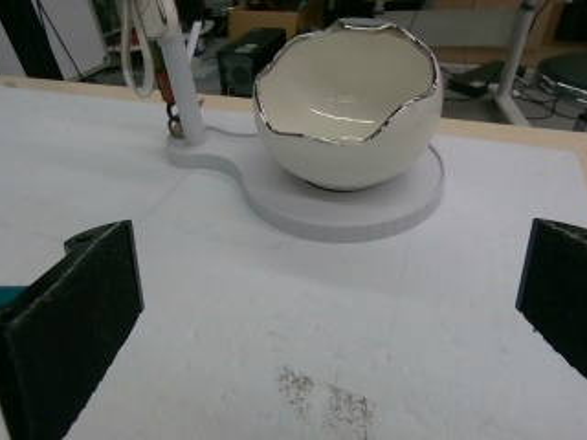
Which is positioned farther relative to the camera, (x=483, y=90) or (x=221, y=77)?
(x=483, y=90)

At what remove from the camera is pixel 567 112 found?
68.81 inches

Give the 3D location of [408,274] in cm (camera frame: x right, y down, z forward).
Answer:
(7.3, 3.5, 25.6)

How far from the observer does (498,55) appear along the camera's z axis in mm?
2084

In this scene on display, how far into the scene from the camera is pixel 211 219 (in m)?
0.311

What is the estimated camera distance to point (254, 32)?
1811 millimetres

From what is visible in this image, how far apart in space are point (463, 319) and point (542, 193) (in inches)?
5.99

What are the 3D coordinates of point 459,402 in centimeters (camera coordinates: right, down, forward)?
(8.0, 8.8, 19.2)

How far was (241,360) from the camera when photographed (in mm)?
215

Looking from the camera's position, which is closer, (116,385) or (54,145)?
(116,385)

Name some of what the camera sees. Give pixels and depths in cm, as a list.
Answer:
- egg-shaped bowl (347, 101): 33.9 cm

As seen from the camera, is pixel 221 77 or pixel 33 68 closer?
pixel 33 68

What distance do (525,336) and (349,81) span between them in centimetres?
22.5

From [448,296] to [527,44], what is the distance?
7.731 ft

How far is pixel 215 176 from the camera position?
357 mm

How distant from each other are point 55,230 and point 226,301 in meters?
0.166

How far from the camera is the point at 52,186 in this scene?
36.1 cm

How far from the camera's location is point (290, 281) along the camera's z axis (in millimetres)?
257
